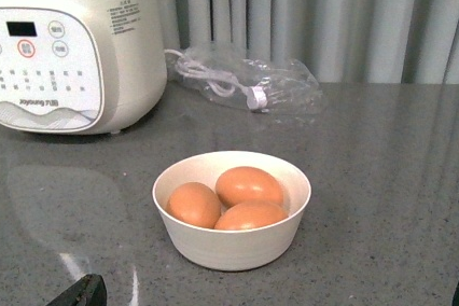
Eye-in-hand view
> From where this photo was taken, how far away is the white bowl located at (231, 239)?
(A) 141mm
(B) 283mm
B
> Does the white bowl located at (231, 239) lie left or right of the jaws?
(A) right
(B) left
B
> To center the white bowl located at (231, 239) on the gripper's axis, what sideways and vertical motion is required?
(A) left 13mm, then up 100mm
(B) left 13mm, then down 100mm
B
